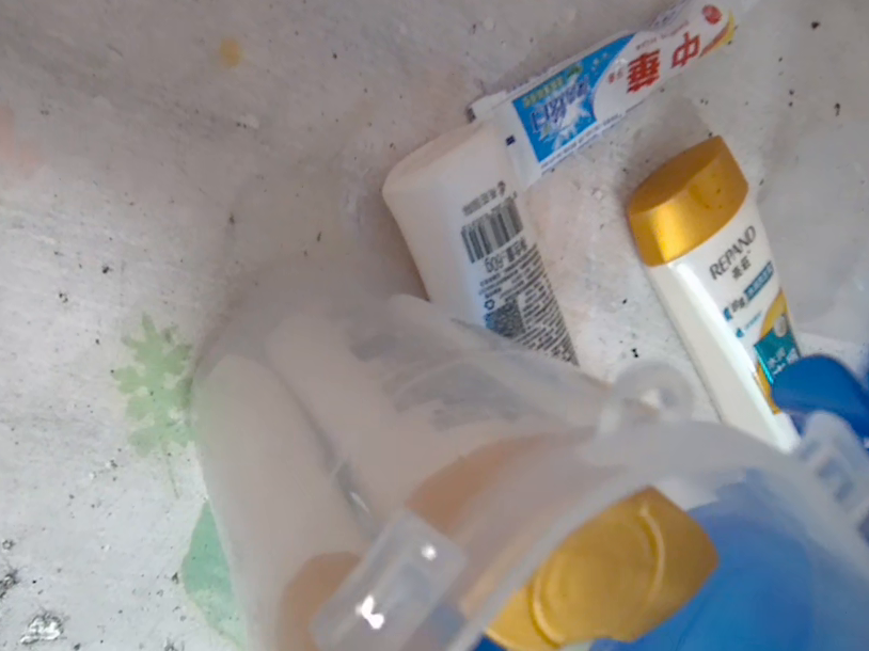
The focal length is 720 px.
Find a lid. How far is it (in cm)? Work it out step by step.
Pixel: (685, 202)
Opposite edges: (633, 235), (739, 167)
Size in pixels = sqrt((739 - 633)^2 + (235 - 167)^2) = 126 px
True size: about 3.8 cm
Distance = focal length * true size / size in pixels = 720 * 3.8 / 126 = 21.7 cm
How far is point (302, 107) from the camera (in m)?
0.188
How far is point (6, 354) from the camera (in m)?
0.173
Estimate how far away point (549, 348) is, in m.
0.206
